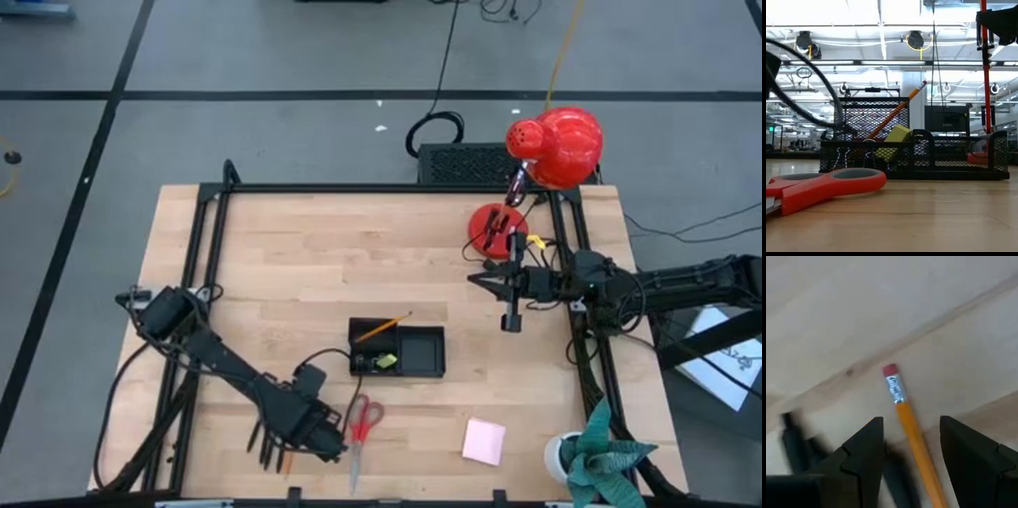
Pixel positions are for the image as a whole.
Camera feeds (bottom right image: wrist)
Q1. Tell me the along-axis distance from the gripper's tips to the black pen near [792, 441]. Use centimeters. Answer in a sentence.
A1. The approach depth from the fingertips to the black pen near [792, 441] is about 1.1 cm.

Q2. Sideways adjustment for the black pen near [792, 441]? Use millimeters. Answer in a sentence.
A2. The arm's lateral step to align the jaws with the black pen near [792, 441] is 64 mm to the left.

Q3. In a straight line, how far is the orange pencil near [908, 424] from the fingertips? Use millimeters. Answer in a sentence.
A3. Distance from the claw tips to the orange pencil near [908, 424] is estimated at 6 mm.

